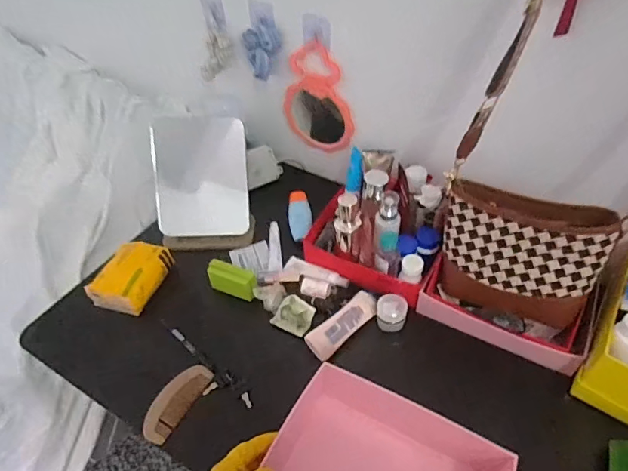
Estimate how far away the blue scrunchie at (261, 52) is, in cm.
82.2
